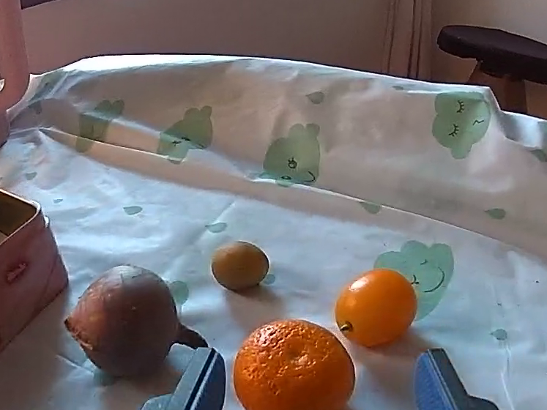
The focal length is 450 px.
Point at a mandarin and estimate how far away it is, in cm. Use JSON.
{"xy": [294, 375], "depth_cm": 15.5}
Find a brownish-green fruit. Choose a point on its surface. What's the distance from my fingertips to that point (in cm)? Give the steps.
Where the fingertips would meet: at (320, 366), depth ≈ 12.9 cm
Brownish-green fruit: at (241, 266), depth ≈ 22.7 cm
Forward = object depth − fingertip depth = 22.7 − 12.9 = 9.8 cm
Right of the fingertips ≈ -4.0 cm
Down from the fingertips ≈ -2.4 cm
Total distance = √(forward² + right² + down²) = √(9.8² + (-4.0)² + (-2.4)²) = 10.9 cm
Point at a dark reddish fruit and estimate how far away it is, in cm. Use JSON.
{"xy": [126, 321], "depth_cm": 16.4}
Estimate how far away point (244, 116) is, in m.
0.34
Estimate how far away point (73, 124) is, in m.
0.36
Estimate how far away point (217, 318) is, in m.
0.22
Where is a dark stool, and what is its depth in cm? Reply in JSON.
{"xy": [503, 61], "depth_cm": 166.9}
